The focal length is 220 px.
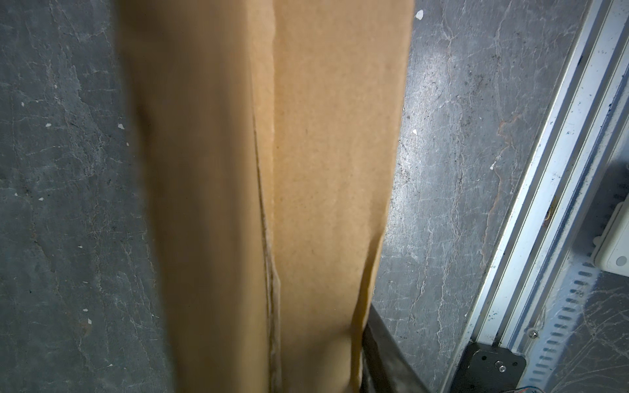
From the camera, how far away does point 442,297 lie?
0.849 ft

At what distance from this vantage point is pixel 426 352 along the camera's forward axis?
273 millimetres

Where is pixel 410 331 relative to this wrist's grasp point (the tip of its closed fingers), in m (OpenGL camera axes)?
(0.118, -0.113, -0.172)

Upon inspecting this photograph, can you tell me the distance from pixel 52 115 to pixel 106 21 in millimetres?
100

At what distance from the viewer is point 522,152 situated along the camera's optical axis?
0.755 ft

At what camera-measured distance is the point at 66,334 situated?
0.256m

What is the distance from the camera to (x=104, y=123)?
0.214 metres

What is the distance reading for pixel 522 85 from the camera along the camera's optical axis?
21.8 cm

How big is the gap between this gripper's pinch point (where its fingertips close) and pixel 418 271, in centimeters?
20.2

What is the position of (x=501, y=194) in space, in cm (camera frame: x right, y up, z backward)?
(20.3, -0.8, -23.8)

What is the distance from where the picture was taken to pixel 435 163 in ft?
0.751

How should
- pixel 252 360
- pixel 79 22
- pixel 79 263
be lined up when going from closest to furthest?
pixel 252 360 → pixel 79 22 → pixel 79 263

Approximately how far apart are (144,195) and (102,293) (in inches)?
4.87

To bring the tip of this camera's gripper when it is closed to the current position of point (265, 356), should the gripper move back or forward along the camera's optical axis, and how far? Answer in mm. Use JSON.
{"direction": "back", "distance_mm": 22}

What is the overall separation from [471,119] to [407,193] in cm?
9.3

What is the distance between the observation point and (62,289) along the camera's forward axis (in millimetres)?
246

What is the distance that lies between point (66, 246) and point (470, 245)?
1.453ft

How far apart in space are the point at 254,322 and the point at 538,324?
0.366 metres

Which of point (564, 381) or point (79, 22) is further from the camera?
point (564, 381)

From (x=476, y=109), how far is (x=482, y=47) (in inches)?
2.07

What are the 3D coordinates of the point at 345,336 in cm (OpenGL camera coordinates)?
(0.9, -3.9, -6.1)

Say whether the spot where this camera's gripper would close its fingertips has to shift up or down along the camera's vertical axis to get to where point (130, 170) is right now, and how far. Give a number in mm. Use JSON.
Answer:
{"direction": "up", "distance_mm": 66}

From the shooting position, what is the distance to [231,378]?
0.075 meters

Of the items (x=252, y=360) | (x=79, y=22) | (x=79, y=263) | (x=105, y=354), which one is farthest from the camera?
(x=105, y=354)

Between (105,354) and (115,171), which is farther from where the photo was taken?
(105,354)

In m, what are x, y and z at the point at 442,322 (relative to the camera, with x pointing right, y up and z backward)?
(0.155, -0.154, -0.265)

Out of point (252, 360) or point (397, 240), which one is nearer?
point (252, 360)
